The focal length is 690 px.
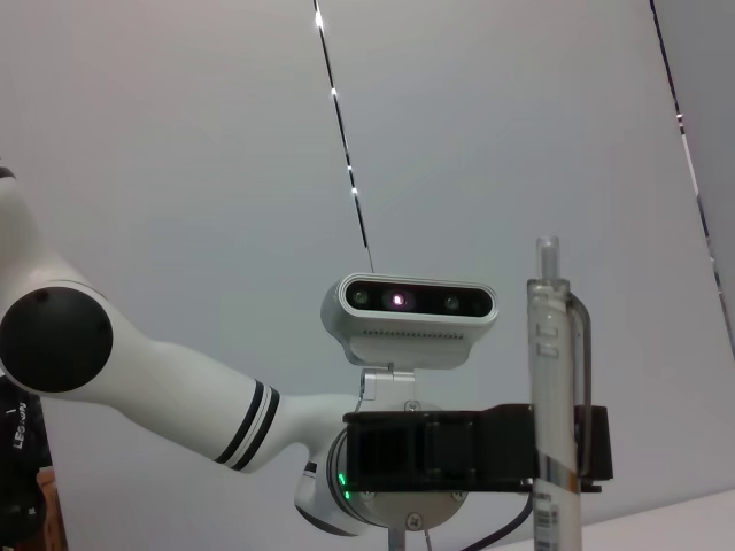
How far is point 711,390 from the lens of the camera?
0.820m

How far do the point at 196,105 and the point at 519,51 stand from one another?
38.5 centimetres

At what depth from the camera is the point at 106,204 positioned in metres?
0.797

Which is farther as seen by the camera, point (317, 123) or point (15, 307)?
point (317, 123)

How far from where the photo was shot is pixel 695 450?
0.816 meters

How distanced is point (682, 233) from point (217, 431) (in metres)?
0.624

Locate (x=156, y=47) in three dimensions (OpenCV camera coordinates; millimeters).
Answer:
(-252, -265, 810)

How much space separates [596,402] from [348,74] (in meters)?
0.482

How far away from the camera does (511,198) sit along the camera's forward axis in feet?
2.697

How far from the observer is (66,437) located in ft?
2.569

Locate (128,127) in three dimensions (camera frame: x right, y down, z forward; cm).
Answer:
(-28.3, -17.1, 80.3)

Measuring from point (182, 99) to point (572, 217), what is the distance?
47.6 centimetres

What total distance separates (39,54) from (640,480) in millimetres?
846

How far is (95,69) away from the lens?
0.804 metres

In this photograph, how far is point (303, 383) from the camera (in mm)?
799

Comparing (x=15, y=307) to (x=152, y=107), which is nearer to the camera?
(x=15, y=307)

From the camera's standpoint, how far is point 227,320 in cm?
79.7

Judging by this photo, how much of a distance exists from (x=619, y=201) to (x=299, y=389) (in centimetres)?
43.6

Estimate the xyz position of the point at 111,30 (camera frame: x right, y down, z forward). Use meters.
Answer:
(-0.302, -0.284, 0.807)

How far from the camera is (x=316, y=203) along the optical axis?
0.812 meters
